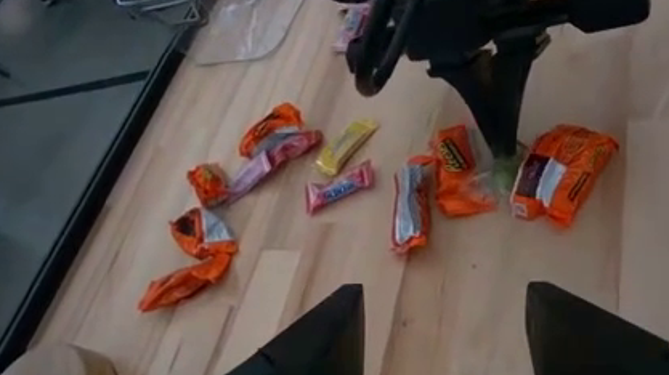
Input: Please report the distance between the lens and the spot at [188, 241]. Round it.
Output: roughly 18 inches
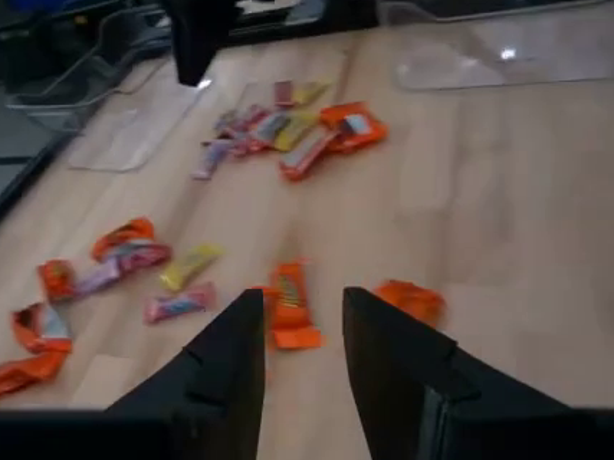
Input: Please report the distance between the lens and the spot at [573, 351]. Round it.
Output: roughly 12 inches
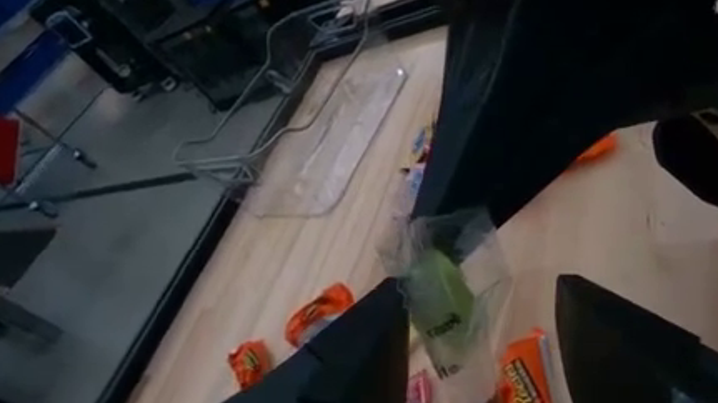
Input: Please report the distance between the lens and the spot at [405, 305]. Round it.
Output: roughly 4 inches
